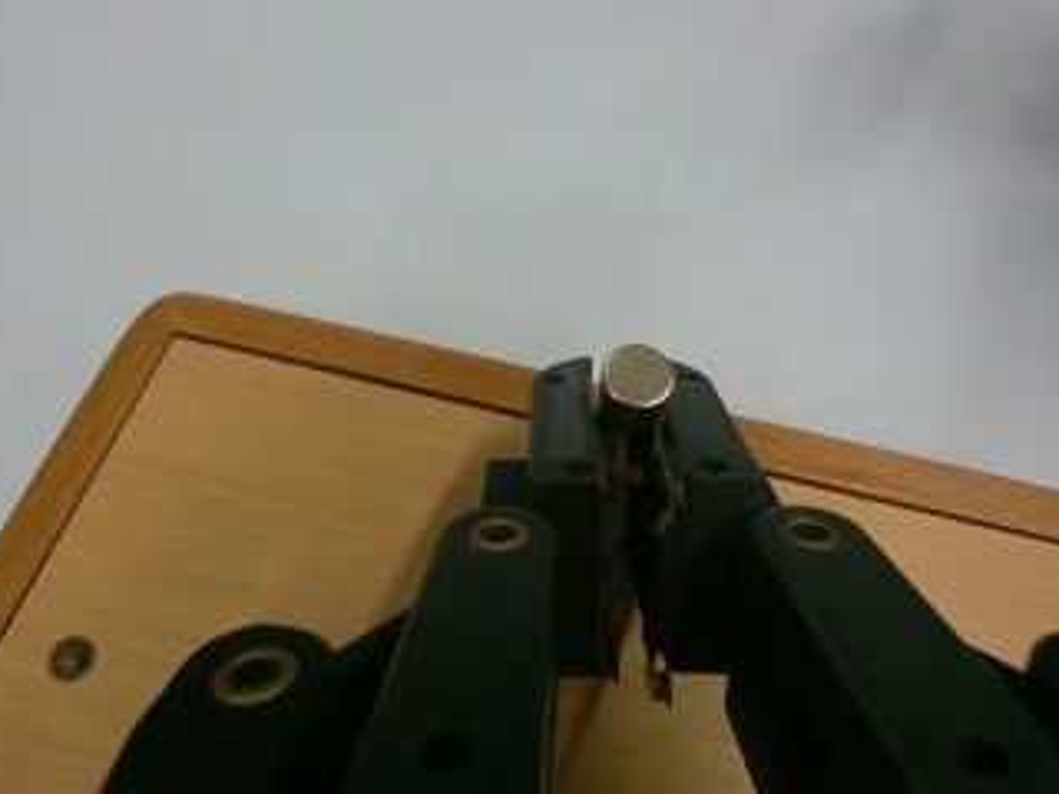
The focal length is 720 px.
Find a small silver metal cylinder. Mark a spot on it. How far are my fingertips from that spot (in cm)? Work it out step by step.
Where the fingertips would meet: at (607, 445), depth: about 11.4 cm
Small silver metal cylinder: at (633, 378), depth: about 8.8 cm
Ahead = object depth - fingertip depth = 8.8 - 11.4 = -2.6 cm
Right of the fingertips: about 0.1 cm
Down from the fingertips: about -1.0 cm
Total distance = sqrt(ahead^2 + right^2 + down^2) = sqrt((-2.6)^2 + 0.1^2 + (-1.0)^2) = 2.8 cm
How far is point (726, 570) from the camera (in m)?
0.08
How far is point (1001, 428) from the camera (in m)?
0.16
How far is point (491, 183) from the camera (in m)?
0.19
